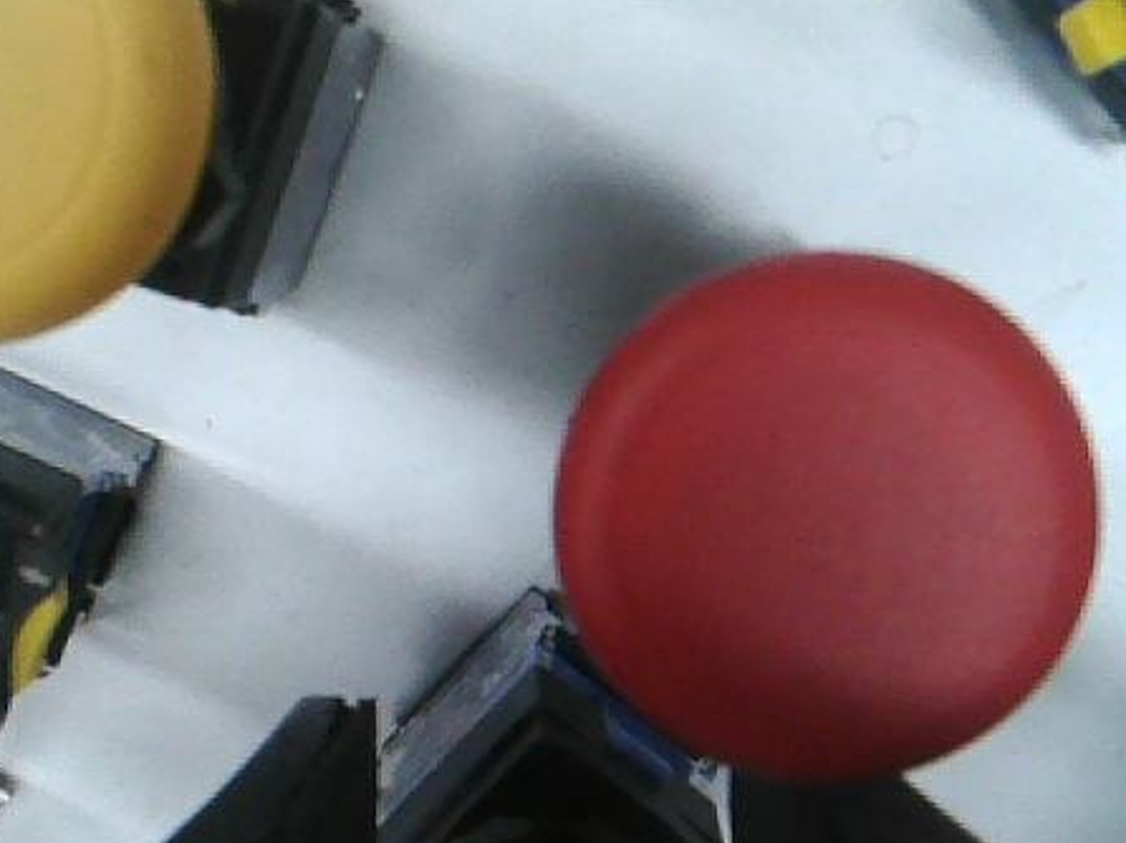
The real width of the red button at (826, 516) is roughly 3.9cm.
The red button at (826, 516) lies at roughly 8.8cm from the camera.
